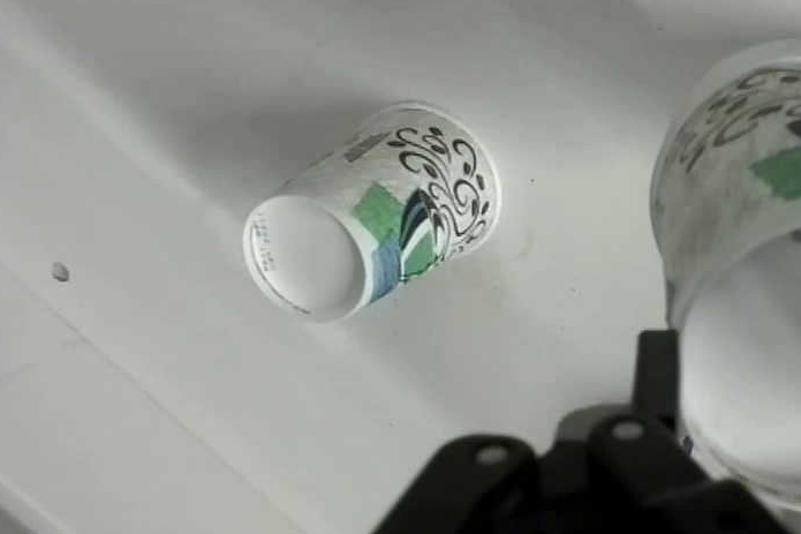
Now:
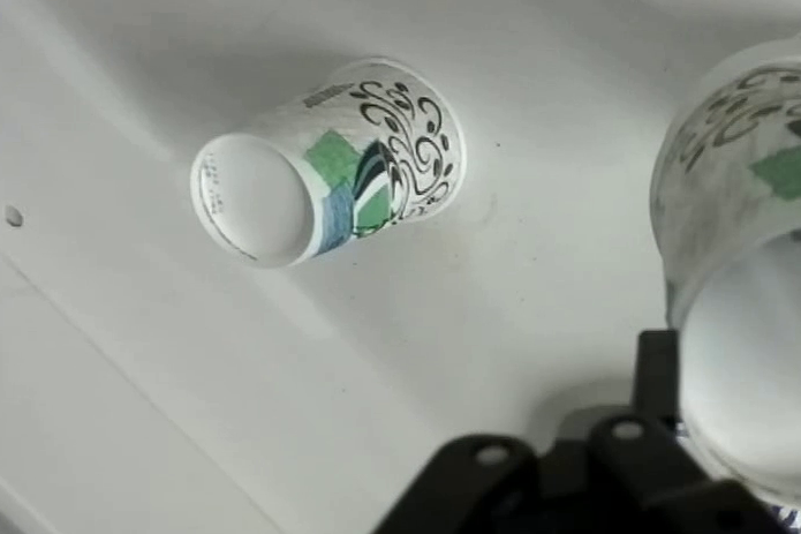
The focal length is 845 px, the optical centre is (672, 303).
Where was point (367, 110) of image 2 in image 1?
[405, 158]
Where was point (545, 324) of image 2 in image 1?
[586, 351]
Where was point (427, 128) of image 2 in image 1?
[463, 170]
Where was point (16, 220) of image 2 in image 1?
[63, 275]
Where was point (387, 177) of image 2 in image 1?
[430, 223]
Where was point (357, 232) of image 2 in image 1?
[404, 279]
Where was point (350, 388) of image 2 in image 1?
[397, 421]
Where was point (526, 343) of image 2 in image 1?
[567, 370]
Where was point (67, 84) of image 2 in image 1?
[106, 142]
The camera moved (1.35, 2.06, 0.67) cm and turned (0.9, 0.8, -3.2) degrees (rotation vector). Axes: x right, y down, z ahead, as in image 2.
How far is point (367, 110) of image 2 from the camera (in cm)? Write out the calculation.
Same point in image 1: (405, 158)
Lens distortion: small
Corrected for the turn = (405, 158) rotated by (-0.9, -0.8, 3.2) degrees = (401, 156)
Disparity in y = 156 - 110 = 46 px
Pixels from centre = 156 - 303 = -147 px
Depth = (focal length × move down - pixels from centre × move ahead) / disparity = (845 × 2.06 - (-147) × 0.67) / 46 = (1740.7 - (-98.49)) / 46 = 1839.19 / 46 = 40.0 cm
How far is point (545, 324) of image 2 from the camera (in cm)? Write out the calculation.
Same point in image 1: (586, 351)
Lens distortion: small
Corrected for the turn = (586, 351) rotated by (-0.9, -0.8, 3.2) degrees = (571, 359)
Disparity in y = 359 - 324 = 35 px
Pixels from centre = 359 - 303 = 56 px
Depth = (focal length × move down - pixels from centre × move ahead) / disparity = (845 × 2.06 - 56 × 0.67) / 35 = (1740.7 - 37.52) / 35 = 1703.18 / 35 = 48.7 cm
